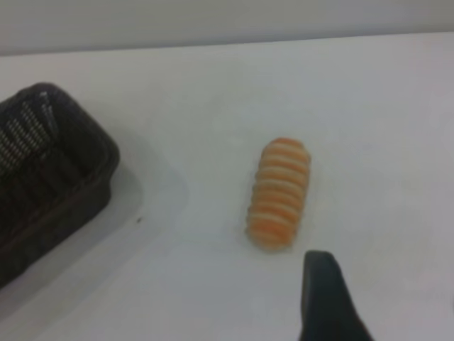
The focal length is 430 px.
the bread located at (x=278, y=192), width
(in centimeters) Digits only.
6.0

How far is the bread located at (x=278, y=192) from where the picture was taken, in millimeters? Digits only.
482

